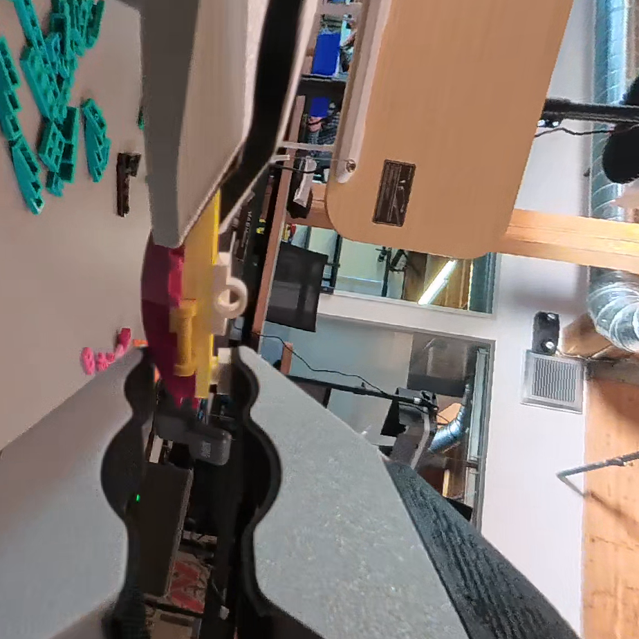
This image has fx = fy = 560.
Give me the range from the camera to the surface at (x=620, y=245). From where the picture was taken, the surface at (x=620, y=245) is about 3346 millimeters away.
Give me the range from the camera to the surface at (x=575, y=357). From where the picture was taken, the surface at (x=575, y=357) is about 4488 millimeters away.
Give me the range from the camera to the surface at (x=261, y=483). From where the picture was taken, the surface at (x=261, y=483) is about 99 millimeters away.
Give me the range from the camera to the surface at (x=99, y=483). From where the picture was taken, the surface at (x=99, y=483) is about 82 millimeters away.
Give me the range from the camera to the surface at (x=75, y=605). From where the picture was taken, the surface at (x=75, y=605) is about 61 millimeters away.
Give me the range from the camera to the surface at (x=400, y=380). From where the picture was taken, the surface at (x=400, y=380) is about 4409 millimeters away.
